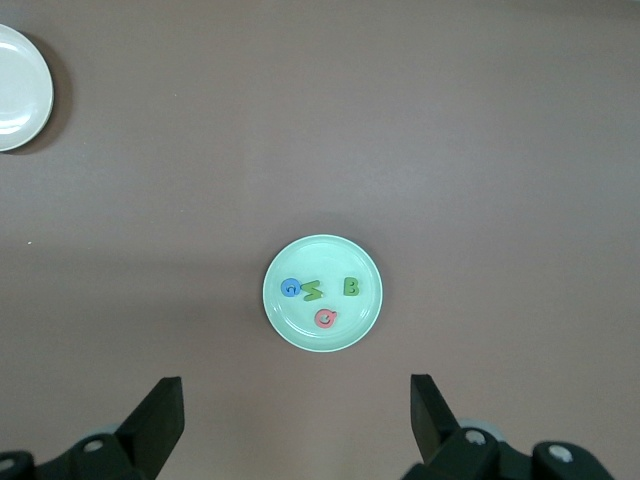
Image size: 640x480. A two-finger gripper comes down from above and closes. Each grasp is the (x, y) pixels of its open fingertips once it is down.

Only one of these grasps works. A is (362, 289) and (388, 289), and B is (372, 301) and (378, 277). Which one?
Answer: A

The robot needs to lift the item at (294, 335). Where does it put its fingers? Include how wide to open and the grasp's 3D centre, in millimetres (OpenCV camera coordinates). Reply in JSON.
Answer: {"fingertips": [[259, 294], [282, 293]], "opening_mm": 39, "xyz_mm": [-88, 89, 659]}

